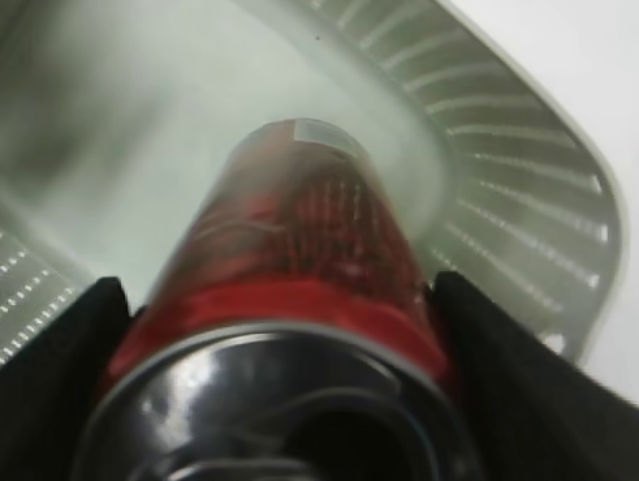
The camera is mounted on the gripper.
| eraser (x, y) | Not in this picture. |
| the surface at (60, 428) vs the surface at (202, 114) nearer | The surface at (60, 428). |
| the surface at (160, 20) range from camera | 24.0cm. |
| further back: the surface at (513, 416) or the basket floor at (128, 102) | The basket floor at (128, 102). |
